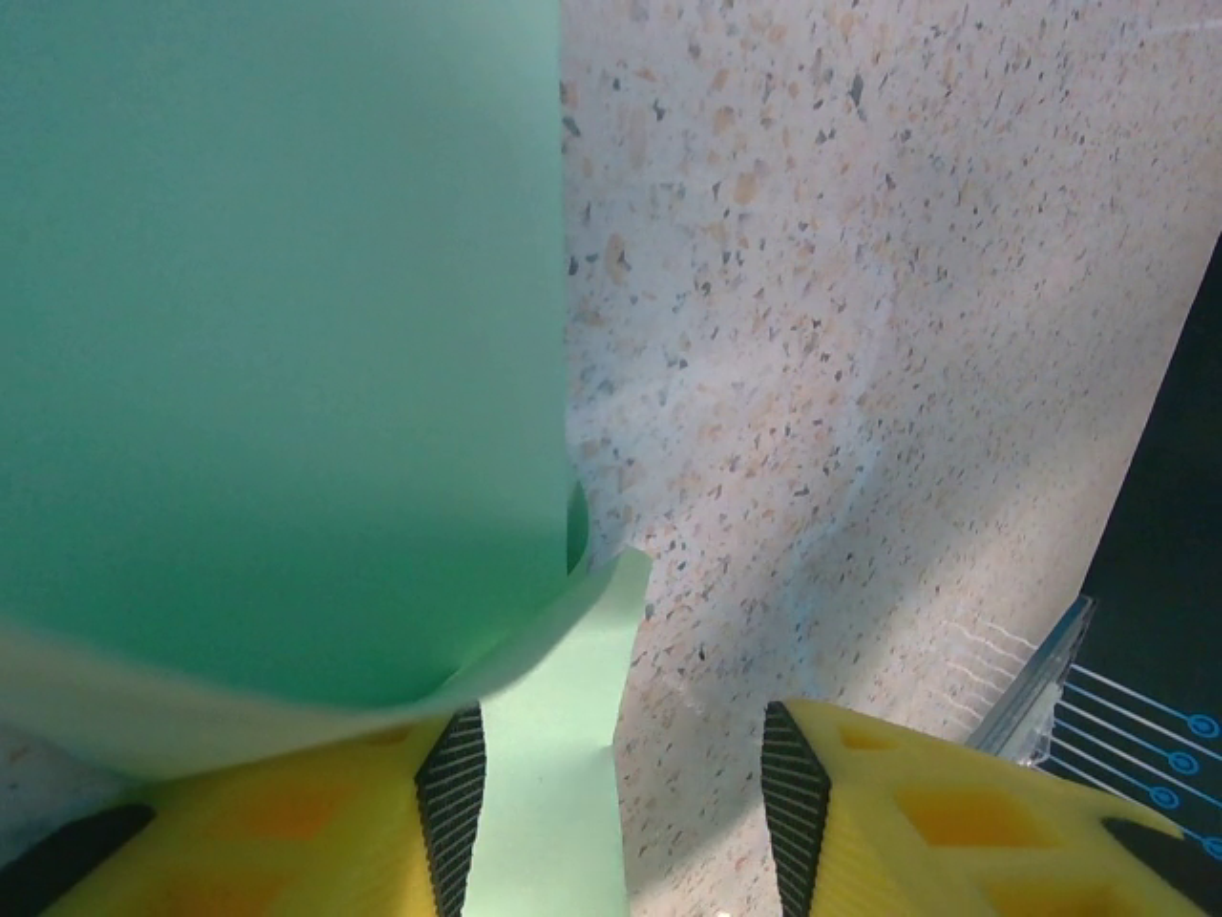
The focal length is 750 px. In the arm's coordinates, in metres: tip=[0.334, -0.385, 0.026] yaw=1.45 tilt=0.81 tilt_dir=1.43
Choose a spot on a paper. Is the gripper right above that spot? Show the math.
Paper: at (287, 344)
Where the gripper would land: (556, 681)
Gap right in the image ≈ -0.026 m
Gap up in the image ≈ 0.053 m
Image right, in the arm's axes = (cos(yaw), sin(yaw)) = (cos(1.45), sin(1.45)) = (0.121, 0.993)
Image up, in the arm's axes = (-sin(yaw), cos(yaw)) = (-0.993, 0.121)
Move = gap right * image right + gap up * image up = -0.026 * (0.121, 0.993) + 0.053 * (-0.993, 0.121) = (-0.056, -0.019) m
Goal = tip + move = (0.334, -0.385) + (-0.056, -0.019) = (0.278, -0.404) m
Length of the move = sqrt((-0.056)^2 + (-0.019)^2) = 0.059 m
Lined up (within 0.02 m)? 0.059 >= 0.02, so no
